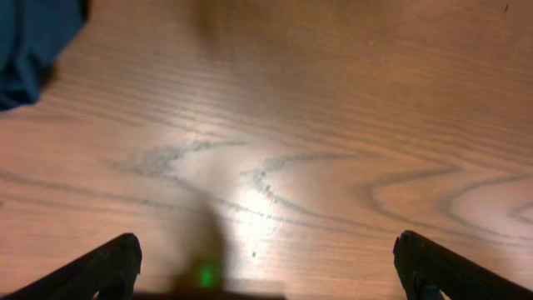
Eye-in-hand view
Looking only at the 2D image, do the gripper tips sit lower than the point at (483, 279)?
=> No.
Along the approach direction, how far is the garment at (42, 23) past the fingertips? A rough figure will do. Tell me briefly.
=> Approx. 4 inches.
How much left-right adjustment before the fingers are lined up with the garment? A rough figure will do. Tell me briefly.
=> Estimate: 6 inches left.
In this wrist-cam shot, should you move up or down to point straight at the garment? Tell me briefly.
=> Should be up.
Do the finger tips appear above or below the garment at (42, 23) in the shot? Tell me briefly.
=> In the shot, the finger tips are below the garment at (42, 23).
